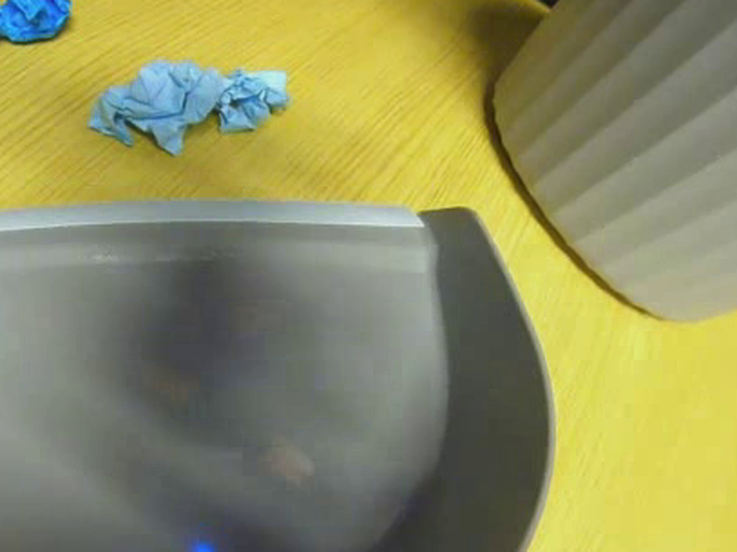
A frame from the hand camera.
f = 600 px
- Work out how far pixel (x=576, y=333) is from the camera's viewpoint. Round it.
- 28 centimetres.
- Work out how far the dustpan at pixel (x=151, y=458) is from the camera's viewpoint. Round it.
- 15 centimetres.
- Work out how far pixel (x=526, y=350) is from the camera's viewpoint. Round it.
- 17 centimetres.
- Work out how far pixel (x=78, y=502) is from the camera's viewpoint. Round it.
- 13 centimetres.
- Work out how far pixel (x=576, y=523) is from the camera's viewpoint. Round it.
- 23 centimetres.
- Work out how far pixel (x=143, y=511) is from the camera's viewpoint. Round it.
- 14 centimetres.
